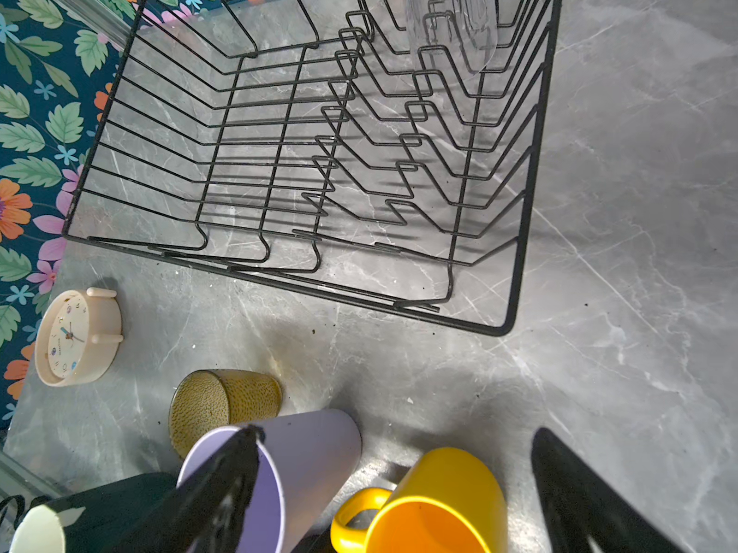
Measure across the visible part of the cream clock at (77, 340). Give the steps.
Physical size ≈ 12.6 cm
Edge pixels: (73, 290), (82, 382)
Apparent size = √((82 − 73)² + (382 − 290)²) = 92 px
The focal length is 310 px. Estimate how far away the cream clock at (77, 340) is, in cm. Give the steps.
Depth = focal length × physical size ÷ apparent size = 310 × 12.6 ÷ 92 = 42.5 cm
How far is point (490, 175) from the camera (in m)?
0.296
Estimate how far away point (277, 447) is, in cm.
19.2
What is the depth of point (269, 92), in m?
0.427
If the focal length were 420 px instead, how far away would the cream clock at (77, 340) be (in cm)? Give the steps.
Depth = focal length × physical size ÷ apparent size = 420 × 12.6 ÷ 92 = 57.5 cm
